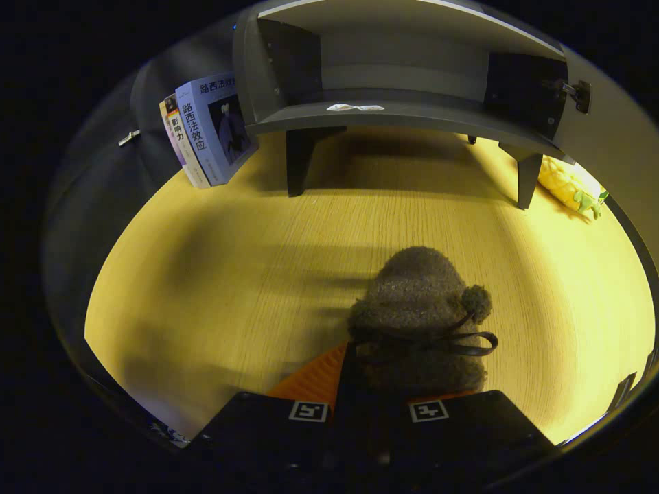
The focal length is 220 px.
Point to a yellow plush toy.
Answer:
[572, 187]

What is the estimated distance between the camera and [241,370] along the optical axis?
158 mm

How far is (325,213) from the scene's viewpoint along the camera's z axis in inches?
10.14

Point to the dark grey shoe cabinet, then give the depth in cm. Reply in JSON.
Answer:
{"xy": [401, 113], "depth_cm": 16.1}

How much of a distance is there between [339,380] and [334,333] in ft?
0.25

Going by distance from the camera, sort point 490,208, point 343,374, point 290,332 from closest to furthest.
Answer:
point 343,374 < point 290,332 < point 490,208

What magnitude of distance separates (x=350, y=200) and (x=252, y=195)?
0.15 meters

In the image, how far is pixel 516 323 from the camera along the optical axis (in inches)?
5.36

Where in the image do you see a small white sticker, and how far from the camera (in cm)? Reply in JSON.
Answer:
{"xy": [347, 107], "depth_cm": 18.8}

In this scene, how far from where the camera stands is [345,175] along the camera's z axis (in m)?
0.30

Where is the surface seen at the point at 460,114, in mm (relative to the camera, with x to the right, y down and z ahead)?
(130, -169, 171)

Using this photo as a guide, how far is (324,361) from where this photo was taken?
11.4 cm

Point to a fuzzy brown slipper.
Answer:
[418, 320]

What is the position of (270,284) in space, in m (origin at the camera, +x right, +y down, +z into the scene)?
(-0.058, 0.040, 0.209)

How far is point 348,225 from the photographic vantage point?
239 mm

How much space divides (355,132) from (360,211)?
0.872ft

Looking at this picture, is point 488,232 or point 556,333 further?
point 488,232

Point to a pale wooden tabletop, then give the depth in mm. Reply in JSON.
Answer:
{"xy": [215, 288], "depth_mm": 217}

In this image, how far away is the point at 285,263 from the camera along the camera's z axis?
221 millimetres

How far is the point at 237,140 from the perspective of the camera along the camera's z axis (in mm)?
364

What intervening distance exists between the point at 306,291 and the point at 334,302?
0.094ft

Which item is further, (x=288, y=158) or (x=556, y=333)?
(x=288, y=158)
